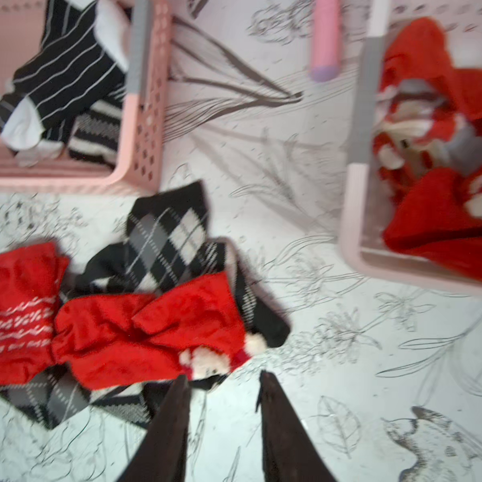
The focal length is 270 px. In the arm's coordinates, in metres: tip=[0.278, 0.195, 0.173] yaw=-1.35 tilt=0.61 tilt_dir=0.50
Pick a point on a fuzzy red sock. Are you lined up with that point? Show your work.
Fuzzy red sock: at (4, 354)
Going straight down, the gripper lands at: (257, 320)
Error right in the picture ≈ -0.221 m
Error up in the picture ≈ -0.029 m
Picture right, in the arm's axes = (cos(yaw), sin(yaw)) = (cos(-1.35), sin(-1.35)) = (0.219, -0.976)
Picture up, in the arm's axes = (-sin(yaw), cos(yaw)) = (0.976, 0.219)
Move = error right · picture right + error up · picture up = -0.221 · (0.219, -0.976) + (-0.029) · (0.976, 0.219) = (-0.077, 0.209) m
Target = tip + move = (0.278, 0.195) + (-0.077, 0.209) = (0.201, 0.404) m
Distance to move = √((-0.077)² + 0.209²) = 0.223 m
Lined up (within 0.02 m)? 0.223 ≥ 0.02, so no
